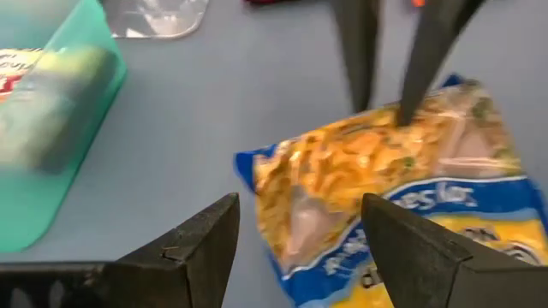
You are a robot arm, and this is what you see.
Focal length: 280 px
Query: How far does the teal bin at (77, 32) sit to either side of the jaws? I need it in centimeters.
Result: left: 14.5
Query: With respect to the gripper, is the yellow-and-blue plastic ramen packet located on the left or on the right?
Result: right
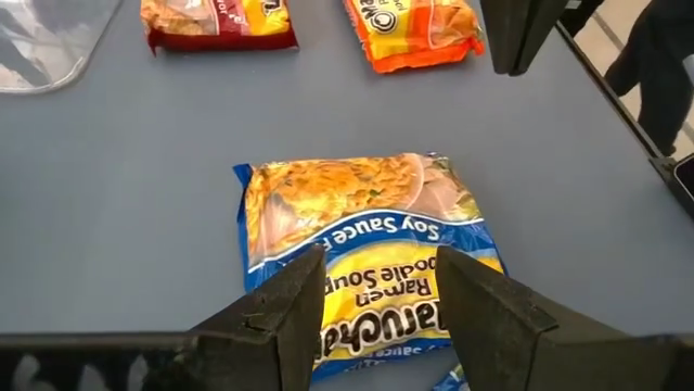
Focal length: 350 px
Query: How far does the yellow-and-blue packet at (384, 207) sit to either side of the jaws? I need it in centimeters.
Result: right: 0.7
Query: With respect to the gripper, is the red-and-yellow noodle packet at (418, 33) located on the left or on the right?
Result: right
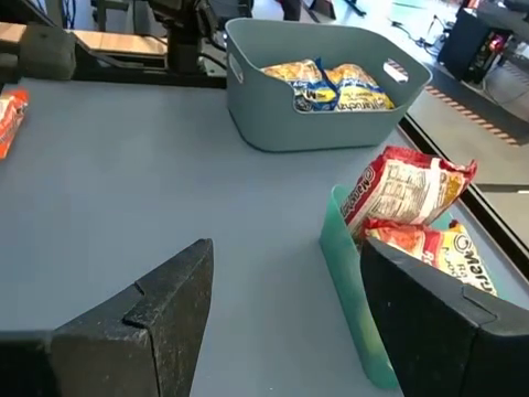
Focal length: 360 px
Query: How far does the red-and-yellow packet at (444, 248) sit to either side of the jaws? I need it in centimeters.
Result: right: 15.0
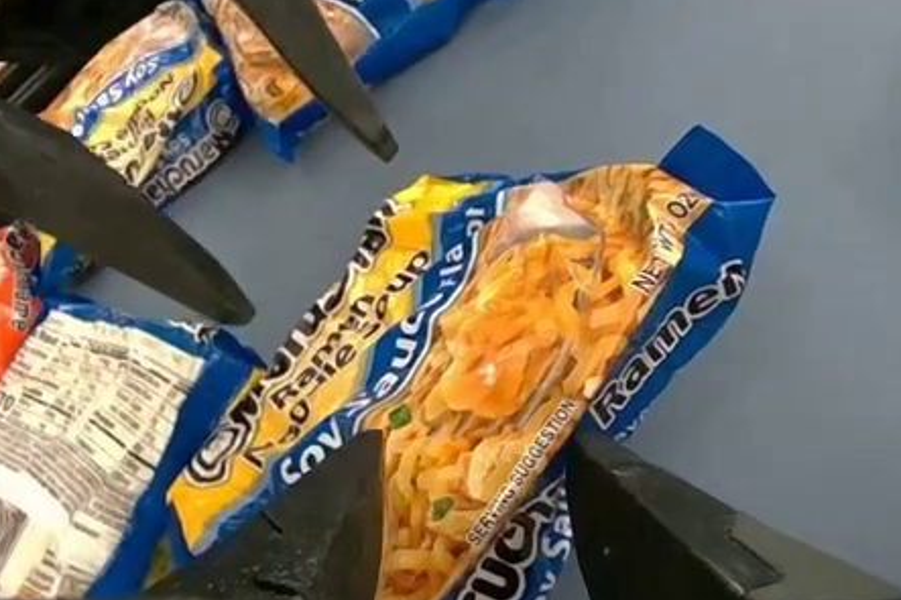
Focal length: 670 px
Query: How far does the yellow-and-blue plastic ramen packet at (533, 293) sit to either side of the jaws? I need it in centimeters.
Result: right: 0.8
